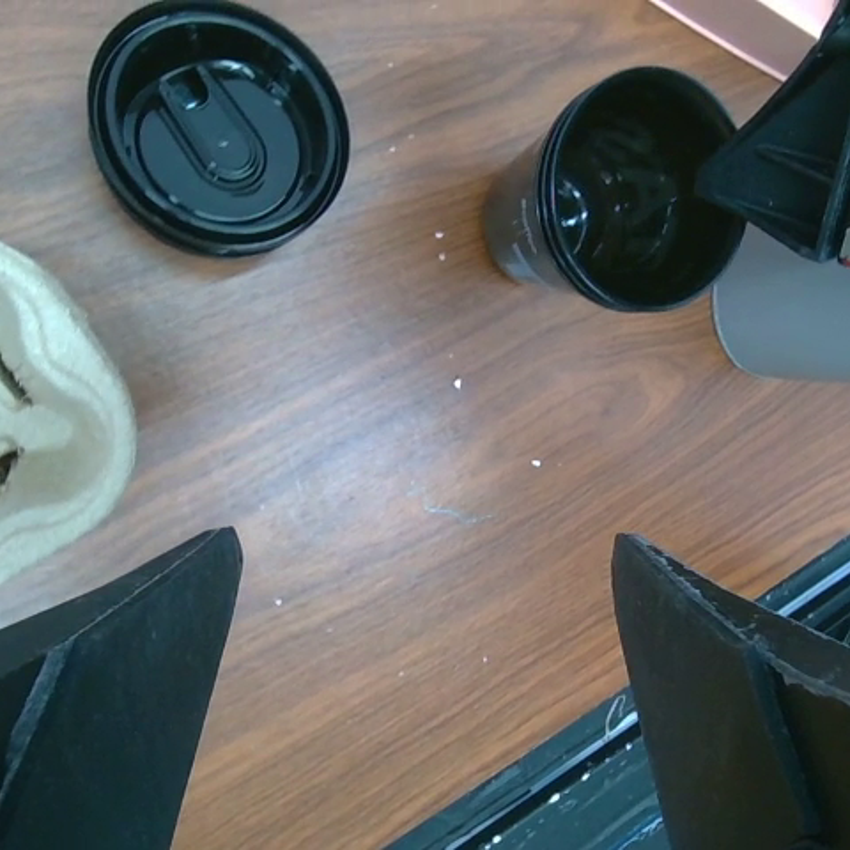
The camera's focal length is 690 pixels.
Q: Is the statement 'the cup near (597, 213) is to the right of the gripper, as the camera sees it' false or true?
A: True.
Q: If a hand at the photo's centre retreats from the lid near (215, 115), does it go right or left?
A: Right.
Q: Someone behind the camera has a finger on the lid near (215, 115). Should I tell them to slide it left or right to reach the cup near (597, 213)?
A: Right.
